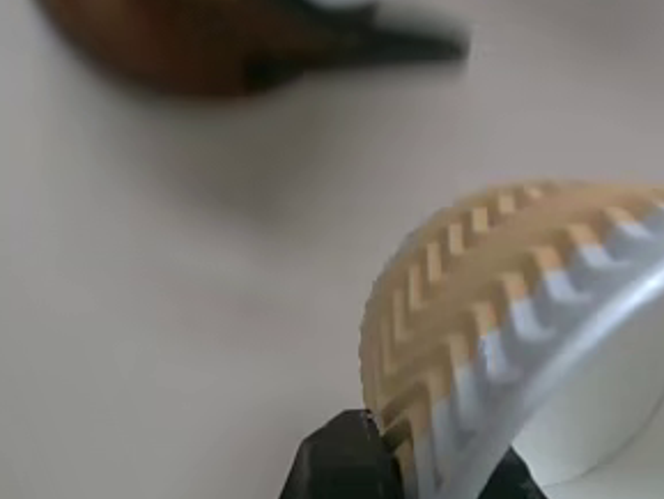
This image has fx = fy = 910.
The z-distance from the camera to pixel <143, 95> is 25 centimetres.
Seen from the camera, pixel <290, 219> lies further off than pixel <86, 8> by about 4 centimetres.
The estimated depth of pixel <235, 251> from the camera is 27 centimetres.
The additional distance from the camera to pixel <14, 146>, beyond pixel <582, 238>, is 17 centimetres.
